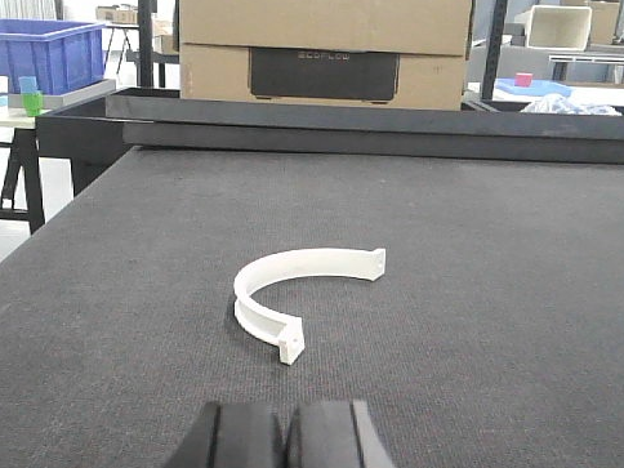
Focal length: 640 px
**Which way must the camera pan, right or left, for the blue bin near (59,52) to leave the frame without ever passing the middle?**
right

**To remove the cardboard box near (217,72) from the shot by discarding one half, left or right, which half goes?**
left

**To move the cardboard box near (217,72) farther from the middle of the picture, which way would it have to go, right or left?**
left

